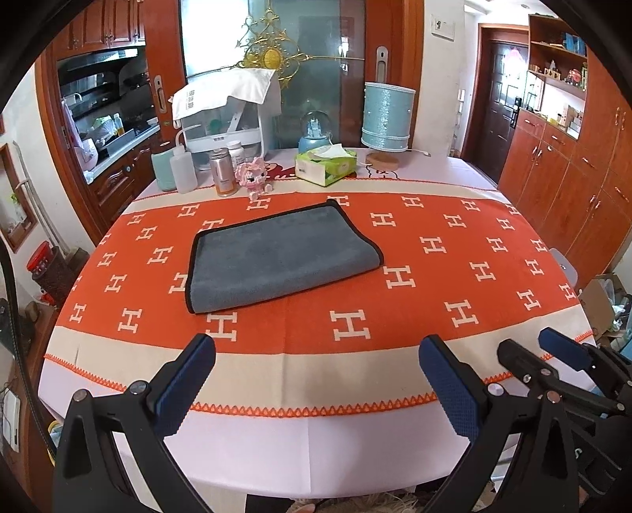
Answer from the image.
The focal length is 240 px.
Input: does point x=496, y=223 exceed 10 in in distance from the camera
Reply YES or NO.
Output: YES.
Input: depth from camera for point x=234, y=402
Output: 24 cm.
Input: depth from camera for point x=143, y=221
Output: 50 cm.
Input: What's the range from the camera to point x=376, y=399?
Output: 24 cm.
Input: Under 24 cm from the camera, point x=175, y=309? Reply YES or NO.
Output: NO.
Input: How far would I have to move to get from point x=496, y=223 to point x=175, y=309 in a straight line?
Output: 70 cm.
